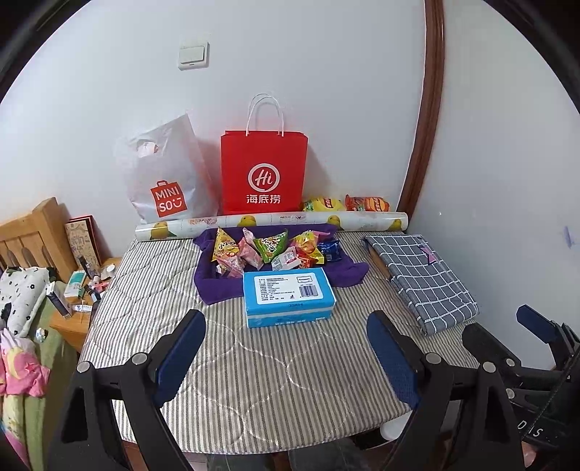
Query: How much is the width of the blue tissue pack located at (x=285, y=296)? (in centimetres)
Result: 9.9cm.
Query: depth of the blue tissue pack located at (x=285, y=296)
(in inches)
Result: 14.7in.
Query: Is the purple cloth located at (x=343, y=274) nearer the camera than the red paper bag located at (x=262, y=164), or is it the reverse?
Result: The purple cloth.
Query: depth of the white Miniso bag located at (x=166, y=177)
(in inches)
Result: 19.3in.
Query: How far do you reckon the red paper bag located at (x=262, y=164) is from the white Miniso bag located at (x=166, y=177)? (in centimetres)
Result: 25.9cm.
